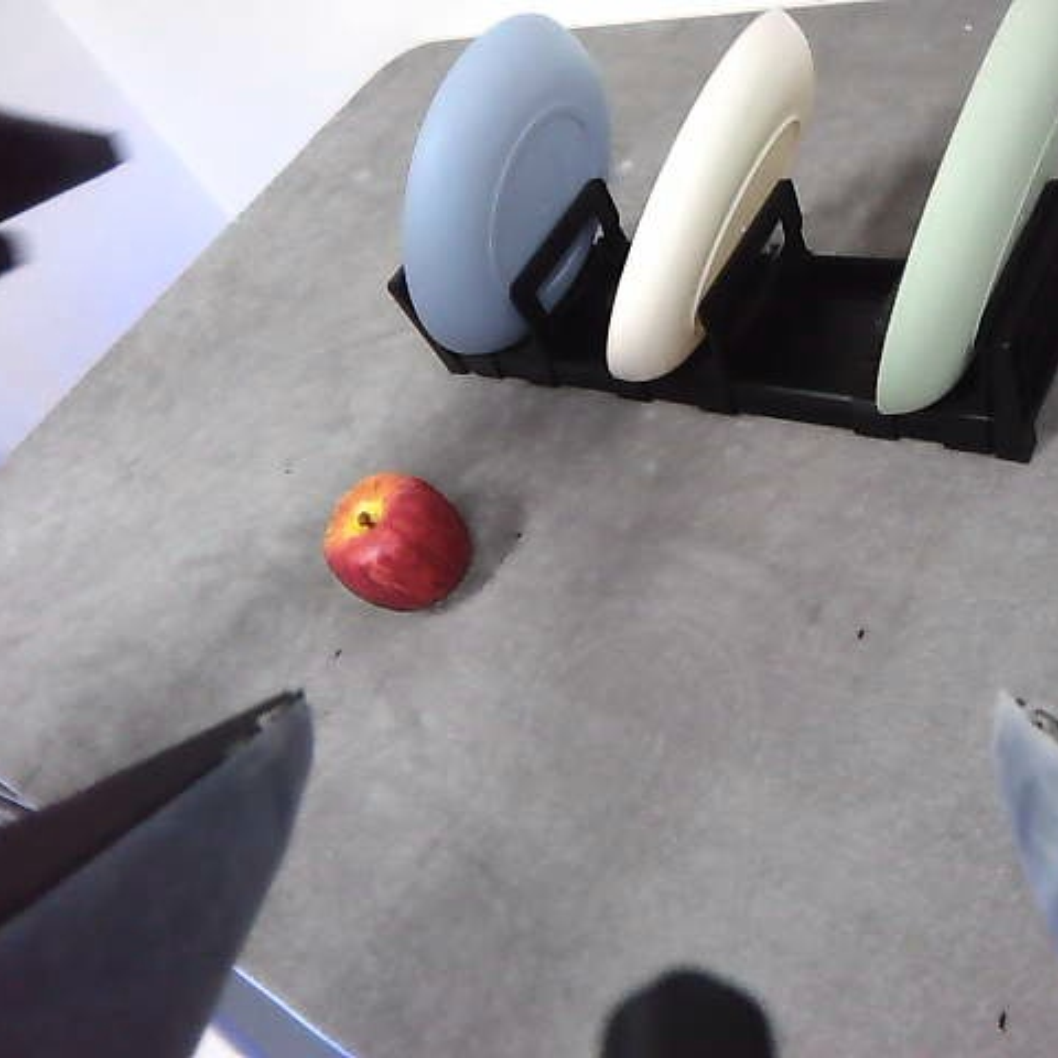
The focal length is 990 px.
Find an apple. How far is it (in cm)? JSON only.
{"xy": [397, 545], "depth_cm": 51.4}
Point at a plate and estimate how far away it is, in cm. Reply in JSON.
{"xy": [514, 133], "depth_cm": 51.8}
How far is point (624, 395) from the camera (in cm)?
60.1
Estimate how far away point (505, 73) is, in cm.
50.1
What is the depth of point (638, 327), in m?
0.47
